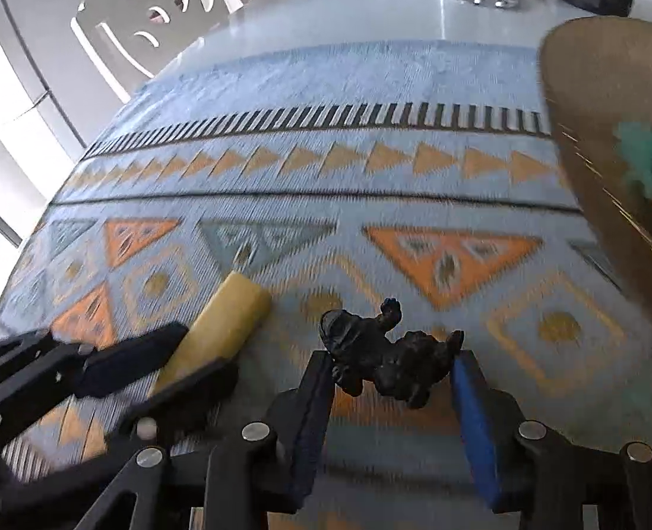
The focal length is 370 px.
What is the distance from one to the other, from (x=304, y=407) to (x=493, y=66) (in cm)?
27.1

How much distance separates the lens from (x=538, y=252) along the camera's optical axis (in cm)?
14.1

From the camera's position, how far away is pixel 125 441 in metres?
0.094

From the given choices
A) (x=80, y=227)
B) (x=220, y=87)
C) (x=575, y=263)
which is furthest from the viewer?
(x=220, y=87)

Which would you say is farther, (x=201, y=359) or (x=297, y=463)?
(x=201, y=359)

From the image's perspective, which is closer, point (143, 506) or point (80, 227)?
point (143, 506)

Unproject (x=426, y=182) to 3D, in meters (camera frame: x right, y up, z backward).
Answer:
(0.050, 0.043, -0.179)

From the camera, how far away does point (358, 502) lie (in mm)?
108

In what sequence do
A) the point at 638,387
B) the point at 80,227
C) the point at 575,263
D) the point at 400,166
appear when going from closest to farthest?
the point at 638,387, the point at 575,263, the point at 400,166, the point at 80,227

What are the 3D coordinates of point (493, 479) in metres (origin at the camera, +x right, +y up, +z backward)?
(0.034, -0.046, -0.062)

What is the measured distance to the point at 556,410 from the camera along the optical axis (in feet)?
0.344

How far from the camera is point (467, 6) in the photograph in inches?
12.74

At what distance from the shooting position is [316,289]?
0.160 m

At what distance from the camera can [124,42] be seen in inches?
18.97

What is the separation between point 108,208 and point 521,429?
293 millimetres

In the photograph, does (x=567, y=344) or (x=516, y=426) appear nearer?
(x=516, y=426)

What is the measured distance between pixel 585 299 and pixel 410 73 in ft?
0.674

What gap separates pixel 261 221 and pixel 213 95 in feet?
0.616

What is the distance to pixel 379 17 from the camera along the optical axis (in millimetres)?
334

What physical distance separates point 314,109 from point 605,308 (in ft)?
0.713

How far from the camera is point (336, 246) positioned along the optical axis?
6.72 inches

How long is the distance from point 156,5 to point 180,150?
0.511 meters

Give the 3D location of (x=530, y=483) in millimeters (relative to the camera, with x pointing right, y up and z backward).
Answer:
(40, -46, -57)
